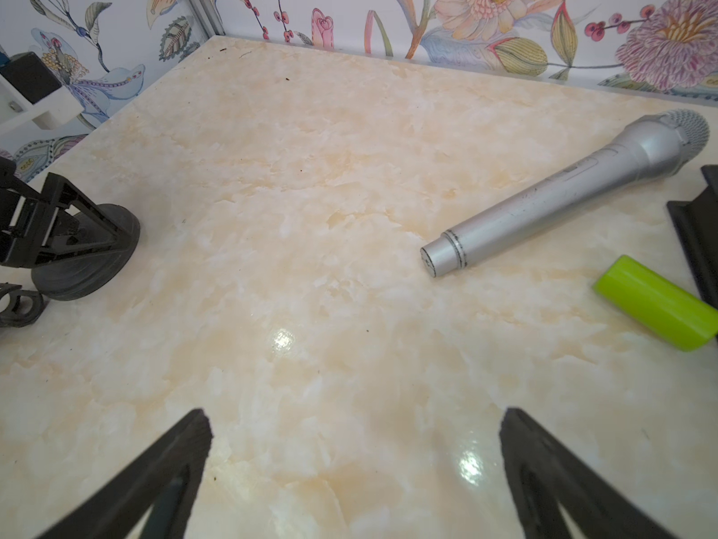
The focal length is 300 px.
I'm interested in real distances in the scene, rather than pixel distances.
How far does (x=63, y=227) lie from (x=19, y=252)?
0.157ft

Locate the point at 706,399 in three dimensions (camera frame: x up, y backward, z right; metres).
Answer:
(-0.075, -0.194, 0.217)

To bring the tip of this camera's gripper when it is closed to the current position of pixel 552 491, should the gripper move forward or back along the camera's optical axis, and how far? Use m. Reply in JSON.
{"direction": "back", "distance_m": 0.021}

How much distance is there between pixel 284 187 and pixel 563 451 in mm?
320

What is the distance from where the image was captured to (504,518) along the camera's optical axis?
7.15 inches

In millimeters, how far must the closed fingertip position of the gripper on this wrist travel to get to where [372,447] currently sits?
128

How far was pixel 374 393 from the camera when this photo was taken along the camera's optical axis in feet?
0.733

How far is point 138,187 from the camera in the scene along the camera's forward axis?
0.378 meters

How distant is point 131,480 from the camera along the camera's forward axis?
0.222 feet

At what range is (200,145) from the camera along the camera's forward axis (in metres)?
0.400

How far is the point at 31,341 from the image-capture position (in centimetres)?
29.1

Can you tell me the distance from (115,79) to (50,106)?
37.6 centimetres

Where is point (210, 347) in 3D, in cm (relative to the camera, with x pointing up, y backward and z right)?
(-6.2, -25.8, -12.7)

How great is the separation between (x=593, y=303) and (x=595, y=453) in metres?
0.097

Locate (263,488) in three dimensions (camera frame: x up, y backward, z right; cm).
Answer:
(-13.6, -20.5, -6.4)

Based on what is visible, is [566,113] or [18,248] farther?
[566,113]

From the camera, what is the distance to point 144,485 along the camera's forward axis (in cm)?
7.0

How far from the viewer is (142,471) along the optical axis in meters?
0.070

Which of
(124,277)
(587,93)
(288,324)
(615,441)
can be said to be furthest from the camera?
(587,93)

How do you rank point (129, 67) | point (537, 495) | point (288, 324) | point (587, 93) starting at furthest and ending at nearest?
point (129, 67) → point (587, 93) → point (288, 324) → point (537, 495)

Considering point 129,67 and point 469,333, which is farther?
point 129,67

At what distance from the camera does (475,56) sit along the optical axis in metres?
0.400

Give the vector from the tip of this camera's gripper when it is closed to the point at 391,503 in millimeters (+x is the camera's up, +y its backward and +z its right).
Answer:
(-88, -95, 21)

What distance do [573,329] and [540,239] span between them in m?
0.075

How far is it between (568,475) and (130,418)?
29.2 centimetres

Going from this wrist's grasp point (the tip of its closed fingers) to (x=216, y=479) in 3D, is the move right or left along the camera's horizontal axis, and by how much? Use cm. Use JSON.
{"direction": "left", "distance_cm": 9.7}
